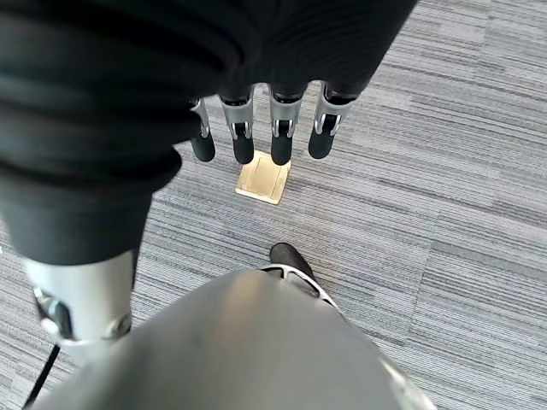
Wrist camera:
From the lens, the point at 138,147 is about 5.2 centimetres away.
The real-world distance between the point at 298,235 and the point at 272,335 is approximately 42.7 centimetres.
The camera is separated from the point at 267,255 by 55.5 centimetres.
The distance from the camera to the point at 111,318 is 7.1 centimetres.
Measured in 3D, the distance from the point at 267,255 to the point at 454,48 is 56.5 centimetres.
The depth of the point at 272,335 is 13.1 centimetres.
